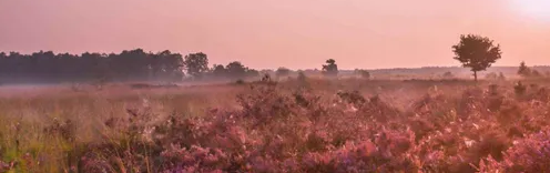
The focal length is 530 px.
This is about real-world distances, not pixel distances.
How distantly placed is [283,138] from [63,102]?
1201 centimetres

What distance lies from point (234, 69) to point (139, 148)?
147ft

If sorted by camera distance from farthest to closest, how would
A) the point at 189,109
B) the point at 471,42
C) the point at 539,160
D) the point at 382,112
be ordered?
the point at 471,42, the point at 189,109, the point at 382,112, the point at 539,160

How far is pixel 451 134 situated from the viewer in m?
6.83

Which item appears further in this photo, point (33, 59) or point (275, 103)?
point (33, 59)

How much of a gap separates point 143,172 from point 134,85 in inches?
982

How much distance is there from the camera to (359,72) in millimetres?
72671

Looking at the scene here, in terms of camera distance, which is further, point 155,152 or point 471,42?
point 471,42

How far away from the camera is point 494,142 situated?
602 centimetres

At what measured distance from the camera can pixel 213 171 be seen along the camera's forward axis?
4723mm

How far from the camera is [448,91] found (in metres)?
19.2

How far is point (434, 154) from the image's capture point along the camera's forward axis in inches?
189

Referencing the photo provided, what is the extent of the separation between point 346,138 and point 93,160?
10.8ft

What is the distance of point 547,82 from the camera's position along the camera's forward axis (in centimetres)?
3364

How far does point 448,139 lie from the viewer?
6.65 meters

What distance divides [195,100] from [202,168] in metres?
11.3

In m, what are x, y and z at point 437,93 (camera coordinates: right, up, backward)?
(4.63, -0.21, -15.28)

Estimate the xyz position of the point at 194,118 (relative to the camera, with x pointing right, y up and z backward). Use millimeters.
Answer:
(-1395, -548, -9209)

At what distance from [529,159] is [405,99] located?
1201 cm

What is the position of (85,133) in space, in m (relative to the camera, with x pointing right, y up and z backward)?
(-3.19, -0.79, -8.92)

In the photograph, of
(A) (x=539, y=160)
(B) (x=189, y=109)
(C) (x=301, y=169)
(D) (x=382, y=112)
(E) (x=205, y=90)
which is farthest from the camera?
(E) (x=205, y=90)

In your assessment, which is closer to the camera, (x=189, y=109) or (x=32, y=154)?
(x=32, y=154)

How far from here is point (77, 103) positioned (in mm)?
15983
